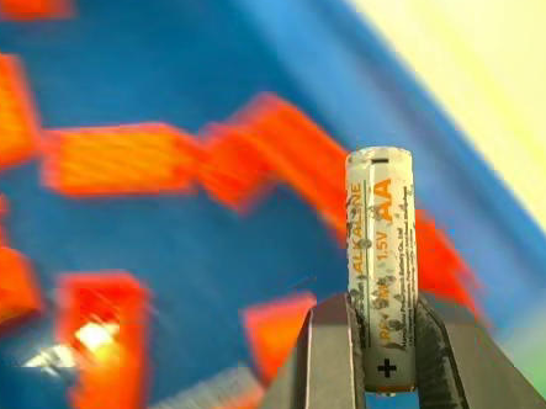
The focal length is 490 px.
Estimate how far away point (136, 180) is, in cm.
21.6
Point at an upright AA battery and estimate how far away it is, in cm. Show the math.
Pixel: (381, 281)
Edge pixels: (378, 146), (386, 391)
Size in the image = sqrt((386 - 378)^2 + (391 - 146)^2) = 245 px
Physical size ≈ 5.1 cm
Depth = focal length * physical size / size in the image = 490 * 5.1 / 245 = 10.2 cm
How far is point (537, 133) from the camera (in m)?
0.253
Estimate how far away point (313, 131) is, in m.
0.221
